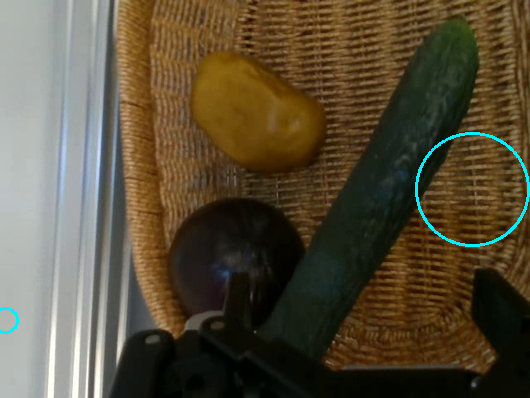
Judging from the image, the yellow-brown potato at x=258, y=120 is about eighty-eight millimetres long.
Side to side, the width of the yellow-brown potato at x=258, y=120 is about fifty-seven millimetres.
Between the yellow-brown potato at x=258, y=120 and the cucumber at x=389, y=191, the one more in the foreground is the cucumber.
